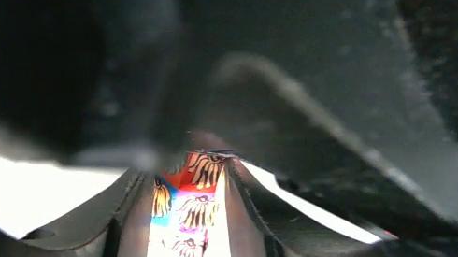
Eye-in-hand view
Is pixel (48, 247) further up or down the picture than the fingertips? down
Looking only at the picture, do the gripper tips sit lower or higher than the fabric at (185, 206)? higher
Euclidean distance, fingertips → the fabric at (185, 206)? 2.0 centimetres
